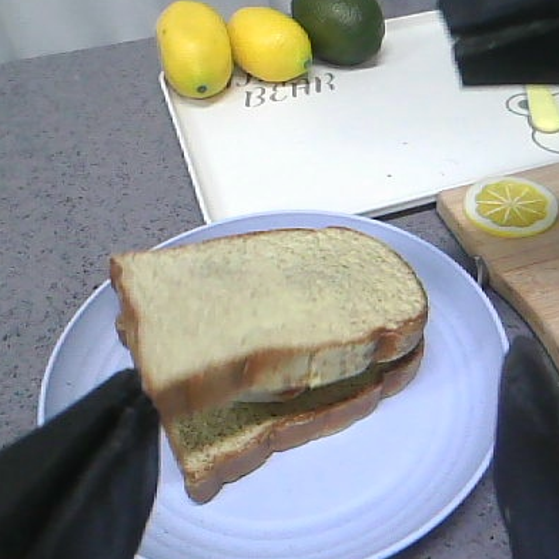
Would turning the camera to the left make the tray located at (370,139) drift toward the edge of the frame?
Yes
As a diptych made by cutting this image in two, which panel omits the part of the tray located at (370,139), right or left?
Left
